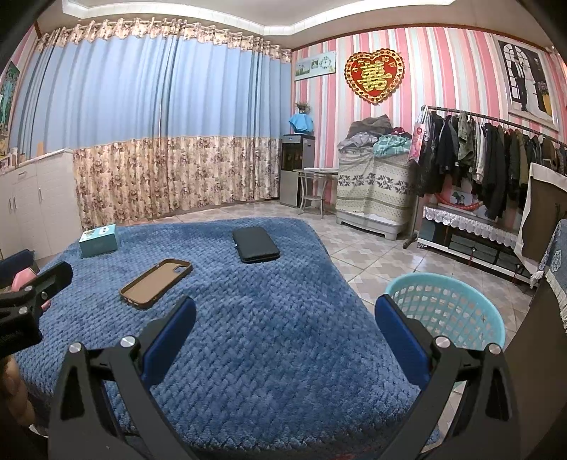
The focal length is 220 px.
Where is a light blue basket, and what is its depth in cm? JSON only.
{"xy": [448, 310], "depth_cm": 34.6}
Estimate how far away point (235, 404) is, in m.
0.156
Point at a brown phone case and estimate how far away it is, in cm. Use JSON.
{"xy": [156, 281], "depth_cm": 33.3}
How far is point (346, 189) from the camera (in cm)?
219.1
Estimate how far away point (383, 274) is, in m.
1.350
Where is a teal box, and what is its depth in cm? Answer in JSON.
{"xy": [98, 240], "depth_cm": 38.9}
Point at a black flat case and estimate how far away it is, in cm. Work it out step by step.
Location: (256, 244)
Opposite edges: (235, 247), (273, 241)
Size in the image = √((273 - 235)² + (247 - 241)²) = 38 px
Real size ≈ 8.4 cm
Distance from the camera = focal length × real size / size in the image = 220 × 8.4 / 38 = 48.6 cm
